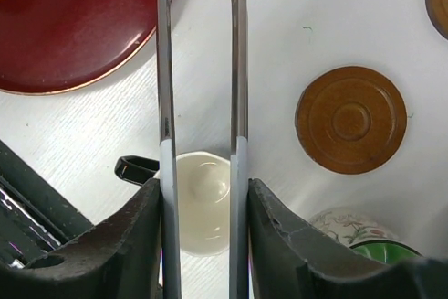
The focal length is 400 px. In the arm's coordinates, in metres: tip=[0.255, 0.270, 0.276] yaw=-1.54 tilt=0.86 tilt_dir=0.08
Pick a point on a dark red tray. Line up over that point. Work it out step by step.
Dark red tray: pixel (40, 43)
Going straight down, the gripper lands at: (218, 156)
Error right in the image ~ -0.193 m
Error up in the image ~ 0.111 m
Image right, in the arm's axes = (cos(yaw), sin(yaw)) = (cos(-1.54), sin(-1.54)) = (0.031, -1.000)
Image up, in the arm's axes = (-sin(yaw), cos(yaw)) = (1.000, 0.031)
Move = error right * image right + error up * image up = -0.193 * (0.031, -1.000) + 0.111 * (1.000, 0.031) = (0.105, 0.196) m
Target = tip + move = (0.255, 0.270) + (0.105, 0.196) = (0.360, 0.466) m
Length of the move = sqrt(0.105**2 + 0.196**2) = 0.222 m
Already lined up (within 0.02 m)? 0.222 >= 0.02, so no
